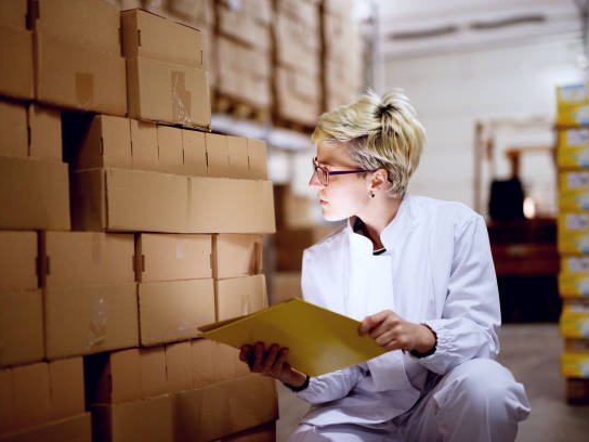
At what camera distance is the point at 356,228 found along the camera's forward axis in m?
2.07

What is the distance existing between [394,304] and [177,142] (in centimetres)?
81

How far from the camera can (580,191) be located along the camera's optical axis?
3246 mm

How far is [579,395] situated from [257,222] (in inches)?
86.3

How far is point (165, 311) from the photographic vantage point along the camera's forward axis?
1.75m

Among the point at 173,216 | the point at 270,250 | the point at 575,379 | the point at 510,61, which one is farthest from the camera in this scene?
the point at 510,61

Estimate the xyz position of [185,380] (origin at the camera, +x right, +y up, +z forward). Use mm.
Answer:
(-312, -459, 1811)

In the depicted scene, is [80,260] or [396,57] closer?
[80,260]

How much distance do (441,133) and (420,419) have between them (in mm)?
8313

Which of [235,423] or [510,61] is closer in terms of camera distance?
[235,423]

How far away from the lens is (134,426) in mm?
1643

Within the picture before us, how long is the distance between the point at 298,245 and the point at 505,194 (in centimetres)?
221

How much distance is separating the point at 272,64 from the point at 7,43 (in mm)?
3299

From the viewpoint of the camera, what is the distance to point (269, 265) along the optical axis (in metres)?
5.11

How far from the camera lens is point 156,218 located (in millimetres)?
1722

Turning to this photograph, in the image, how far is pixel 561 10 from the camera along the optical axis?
28.2 feet

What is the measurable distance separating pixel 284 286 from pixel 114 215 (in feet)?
12.0

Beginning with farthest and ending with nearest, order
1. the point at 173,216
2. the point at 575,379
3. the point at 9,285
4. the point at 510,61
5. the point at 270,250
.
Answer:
the point at 510,61 → the point at 270,250 → the point at 575,379 → the point at 173,216 → the point at 9,285

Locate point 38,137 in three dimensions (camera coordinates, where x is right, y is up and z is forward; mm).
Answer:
(-624, 205, 1546)

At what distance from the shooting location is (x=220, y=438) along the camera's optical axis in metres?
1.87

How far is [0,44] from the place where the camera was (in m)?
1.46

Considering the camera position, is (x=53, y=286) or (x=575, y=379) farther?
(x=575, y=379)

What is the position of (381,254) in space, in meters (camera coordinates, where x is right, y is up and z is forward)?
(0.28, -0.11, 2.00)
